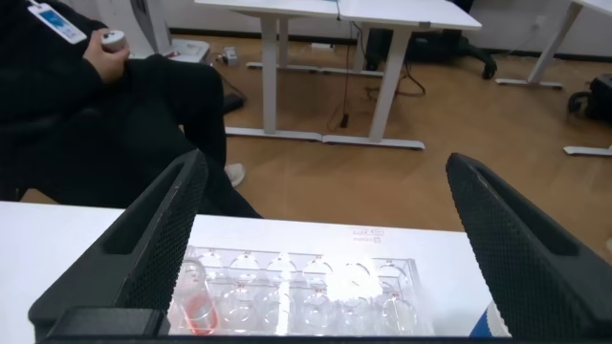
The distance between the lens and the surface at x=295, y=74 is 2.43m.
The depth of the surface at x=35, y=53 is 0.71m.
Relative to the camera, the surface at x=172, y=30 sits at a depth of 2.92m.
In terms of distance to the camera, between the surface at x=590, y=188 and the surface at x=426, y=323 the larger belongs to the surface at x=590, y=188.
The distance between the lens and the surface at x=442, y=115 is 2.09m.
The camera sees the surface at x=313, y=190 at a depth of 1.50m.
